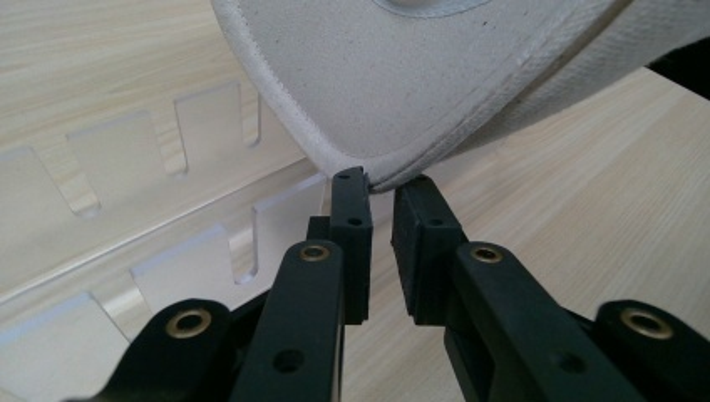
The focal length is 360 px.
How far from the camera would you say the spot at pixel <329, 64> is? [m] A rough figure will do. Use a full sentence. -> From the viewpoint of this photo, the spot at pixel <329, 64> is 0.14 m away.
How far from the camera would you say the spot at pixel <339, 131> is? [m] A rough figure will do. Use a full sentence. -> From the viewpoint of this photo, the spot at pixel <339, 131> is 0.14 m away.
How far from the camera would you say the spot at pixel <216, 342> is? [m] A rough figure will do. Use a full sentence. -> From the viewpoint of this photo, the spot at pixel <216, 342> is 0.06 m away.
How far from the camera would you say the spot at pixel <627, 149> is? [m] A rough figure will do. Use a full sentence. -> From the viewpoint of this photo, the spot at pixel <627, 149> is 0.27 m away.
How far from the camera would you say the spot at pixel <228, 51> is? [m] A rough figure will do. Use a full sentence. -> From the viewpoint of this photo, the spot at pixel <228, 51> is 0.29 m away.
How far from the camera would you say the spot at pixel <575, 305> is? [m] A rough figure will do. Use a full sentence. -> From the viewpoint of this photo, the spot at pixel <575, 305> is 0.19 m away.
